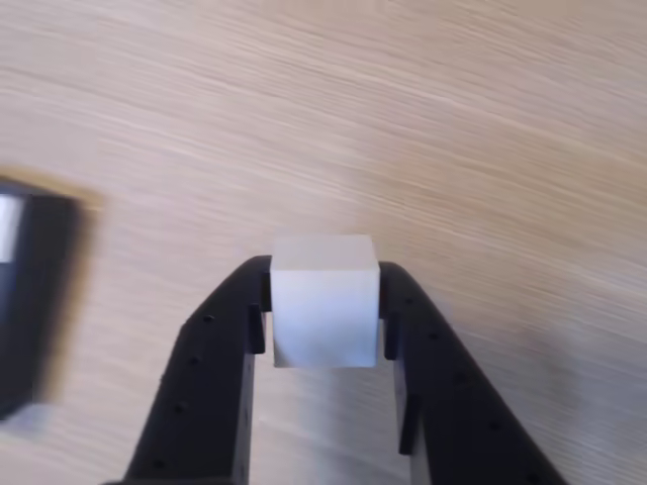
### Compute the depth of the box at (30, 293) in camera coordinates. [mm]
166mm

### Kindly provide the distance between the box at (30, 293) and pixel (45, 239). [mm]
25mm

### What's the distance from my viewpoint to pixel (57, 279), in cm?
17.4cm

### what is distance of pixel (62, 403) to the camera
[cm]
17.3cm

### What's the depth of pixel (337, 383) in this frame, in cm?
17.5cm

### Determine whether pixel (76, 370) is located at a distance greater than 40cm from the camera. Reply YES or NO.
NO

